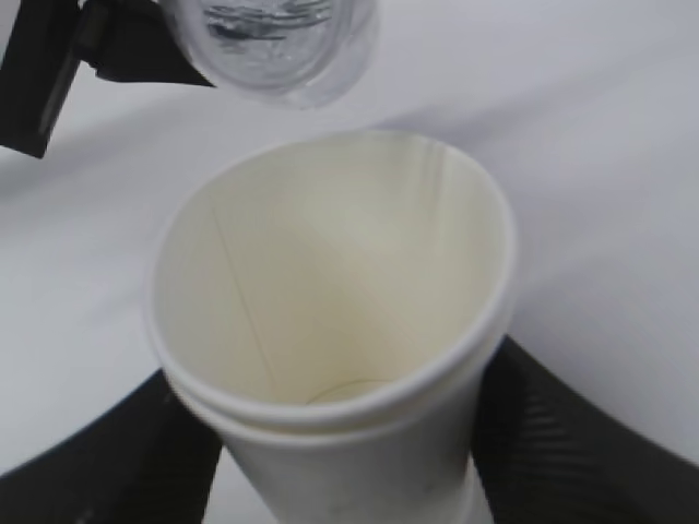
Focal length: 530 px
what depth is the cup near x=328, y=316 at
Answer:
about 152 millimeters
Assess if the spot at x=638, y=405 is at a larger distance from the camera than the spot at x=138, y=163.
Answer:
nope
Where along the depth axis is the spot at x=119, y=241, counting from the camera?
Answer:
about 294 millimeters
